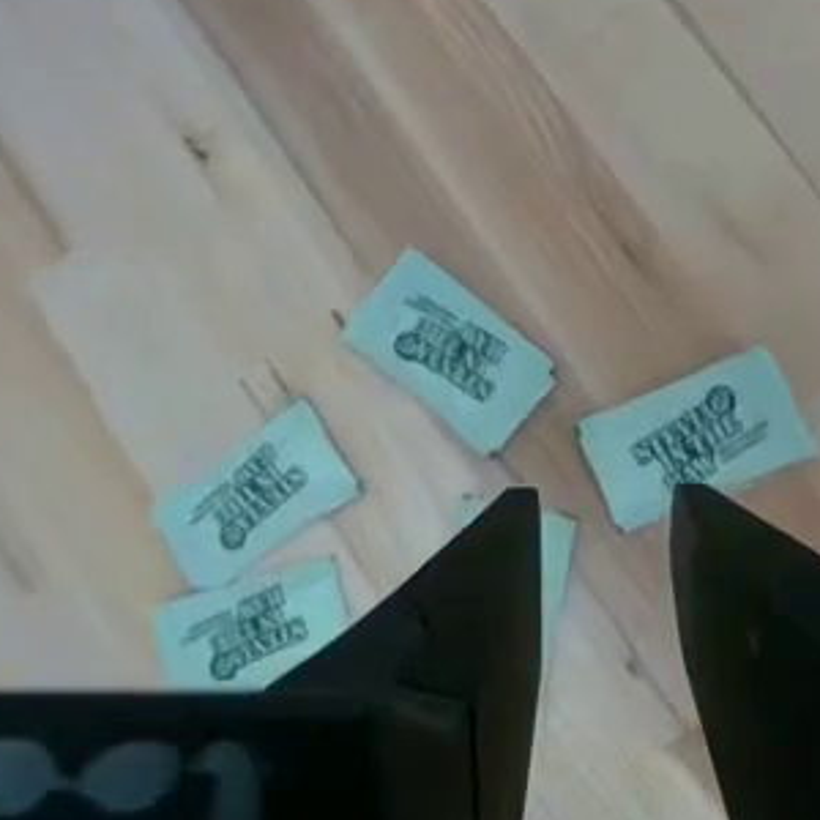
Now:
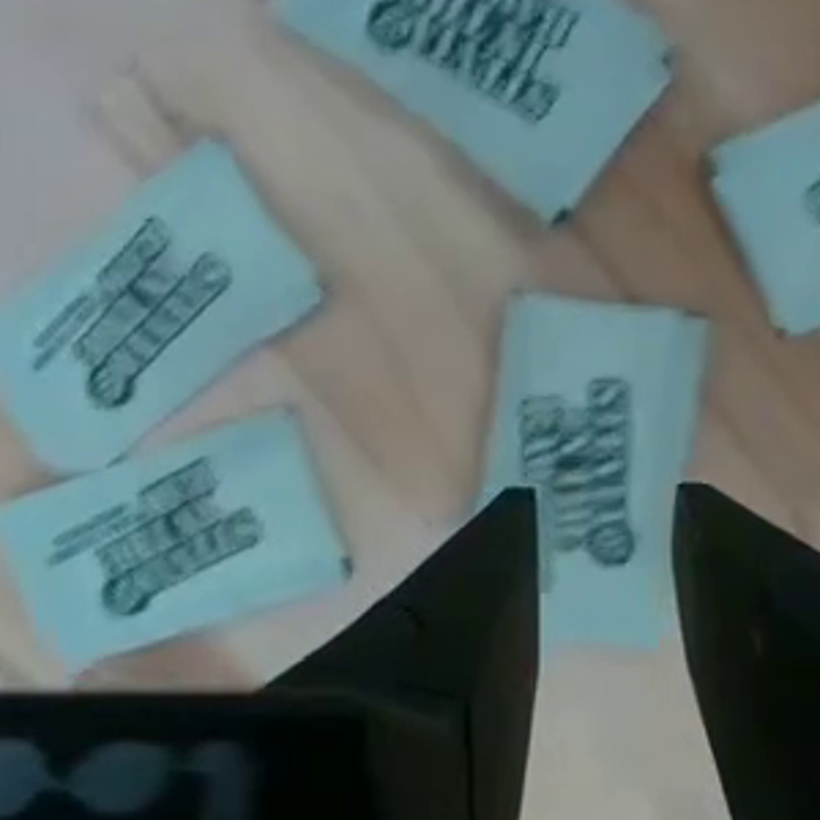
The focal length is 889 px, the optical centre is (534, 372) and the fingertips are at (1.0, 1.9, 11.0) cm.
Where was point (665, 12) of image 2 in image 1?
[555, 347]
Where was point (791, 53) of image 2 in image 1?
[624, 371]
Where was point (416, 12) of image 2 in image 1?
[420, 340]
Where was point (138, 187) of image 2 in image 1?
[262, 426]
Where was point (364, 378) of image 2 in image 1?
[377, 542]
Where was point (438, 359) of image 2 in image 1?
[420, 533]
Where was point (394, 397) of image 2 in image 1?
[393, 554]
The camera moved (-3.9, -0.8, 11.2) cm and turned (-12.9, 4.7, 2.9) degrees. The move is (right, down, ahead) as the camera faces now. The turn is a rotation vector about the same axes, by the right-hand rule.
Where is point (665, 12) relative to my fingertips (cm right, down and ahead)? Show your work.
Same point in image 1: (555, 347)
Lens distortion: small
With the camera's turn undone = (555, 347) rotated by (12.9, -4.7, -2.9) degrees = (475, 142)
Disparity in x = 475 - 665 = -190 px
Pixels from centre = 475 - 534 = -59 px
Depth = (focal length × move right - pixels from centre × move ahead) / disparity = (889 × (-3.9) - (-59) × 11.2) / (-190) = (-3467.1 - (-660.8)) / (-190) = -2806.3 / (-190) = 14.8 cm
Right of the camera = (x - centre x) × depth / focal length = (665 - 534) × 14.8 / 889 = 2.2 cm
Down from the camera = (y - centre y) × depth / focal length = (12 - 372) × 14.8 / 889 = -6.0 cm
From the fingertips = (right, down, depth) - fingertips = (2.2, -6.0, 14.8) - (1.0, 1.9, 11.0) = (1.2, -7.9, 3.8) cm
Is that point where the fingertips would close? no
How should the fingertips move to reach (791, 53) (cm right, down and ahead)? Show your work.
Same point in image 1: (624, 371)
Lens distortion: small
With the camera's turn undone = (624, 371) rotated by (12.9, -4.7, -2.9) degrees = (547, 165)
Disparity in x = 547 - 791 = -244 px
Pixels from centre = 547 - 534 = 13 px
Depth = (focal length × move right - pixels from centre × move ahead) / disparity = (889 × (-3.9) - 13 × 11.2) / (-244) = (-3467.1 - 145.6) / (-244) = -3612.7 / (-244) = 14.8 cm
Right of the camera = (x - centre x) × depth / focal length = (791 - 534) × 14.8 / 889 = 4.3 cm
Down from the camera = (y - centre y) × depth / focal length = (53 - 372) × 14.8 / 889 = -5.3 cm
From the fingertips = (right, down, depth) - fingertips = (4.3, -5.3, 14.8) - (1.0, 1.9, 11.0) = (3.3, -7.2, 3.8) cm
Is that point where the fingertips would close? no
